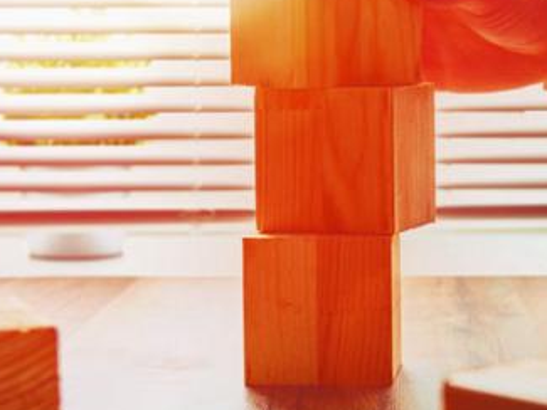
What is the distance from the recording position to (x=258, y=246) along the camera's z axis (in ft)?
4.16

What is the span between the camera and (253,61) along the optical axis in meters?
1.29

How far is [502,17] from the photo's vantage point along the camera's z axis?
53.6 inches

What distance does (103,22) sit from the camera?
2393 millimetres

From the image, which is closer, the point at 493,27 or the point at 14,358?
the point at 14,358

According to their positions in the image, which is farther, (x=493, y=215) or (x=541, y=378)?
(x=493, y=215)

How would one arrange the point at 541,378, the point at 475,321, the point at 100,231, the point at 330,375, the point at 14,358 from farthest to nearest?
the point at 100,231 > the point at 475,321 > the point at 330,375 > the point at 14,358 > the point at 541,378

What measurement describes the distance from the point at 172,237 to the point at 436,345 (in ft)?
3.20

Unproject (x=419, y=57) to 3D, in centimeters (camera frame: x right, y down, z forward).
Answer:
(14, -14, 129)

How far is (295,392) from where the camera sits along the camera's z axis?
1.22m

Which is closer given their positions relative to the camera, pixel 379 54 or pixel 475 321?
pixel 379 54

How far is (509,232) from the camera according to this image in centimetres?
230

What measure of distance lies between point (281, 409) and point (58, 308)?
57 cm

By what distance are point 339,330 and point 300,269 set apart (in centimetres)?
7

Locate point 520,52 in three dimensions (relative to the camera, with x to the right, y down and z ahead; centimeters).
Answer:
(27, -16, 144)

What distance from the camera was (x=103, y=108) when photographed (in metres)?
2.40

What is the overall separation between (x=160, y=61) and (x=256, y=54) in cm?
116

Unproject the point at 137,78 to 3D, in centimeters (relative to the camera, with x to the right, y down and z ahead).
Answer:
(-24, -22, 239)

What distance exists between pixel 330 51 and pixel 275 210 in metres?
0.16

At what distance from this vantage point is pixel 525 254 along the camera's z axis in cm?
206

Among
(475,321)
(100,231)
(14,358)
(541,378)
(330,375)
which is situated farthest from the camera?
(100,231)

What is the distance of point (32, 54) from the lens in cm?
238

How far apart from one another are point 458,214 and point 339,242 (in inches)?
43.5
